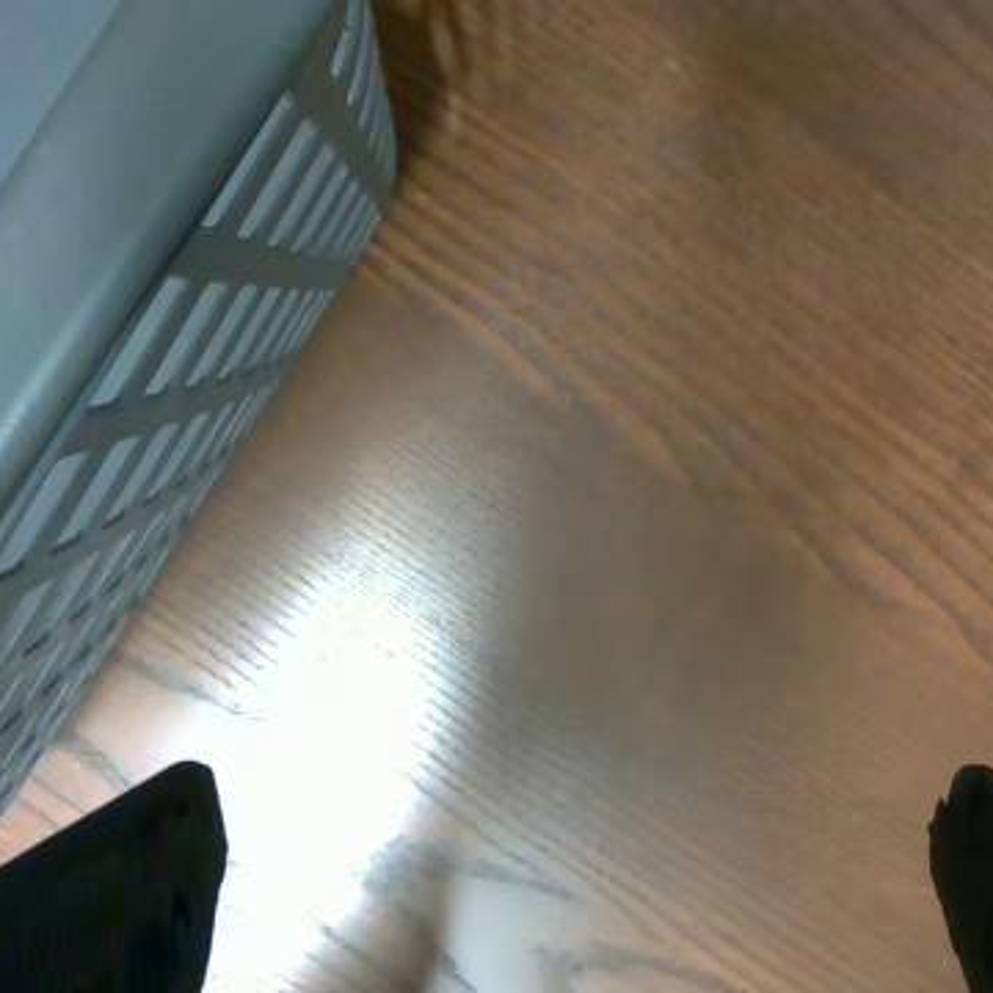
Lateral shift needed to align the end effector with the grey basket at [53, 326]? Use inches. 2.5 inches to the left
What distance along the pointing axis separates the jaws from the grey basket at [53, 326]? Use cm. approximately 3.8 centimeters
